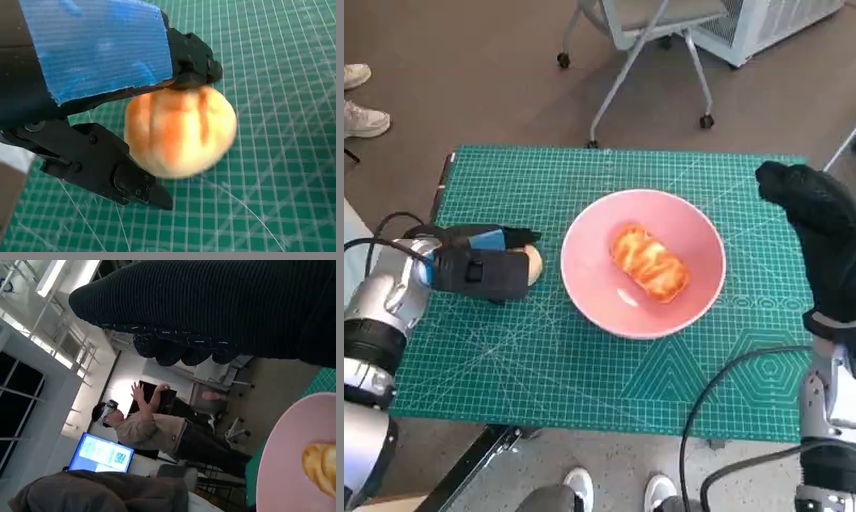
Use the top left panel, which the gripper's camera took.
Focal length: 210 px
> How far is the bun at (x=179, y=132) from me, looking through this camera?
A: 23.0 centimeters
B: 12.4 centimeters
B
> Determine whether the bun at (x=179, y=132) is narrower than 4 centimeters.
A: No
B: Yes
A
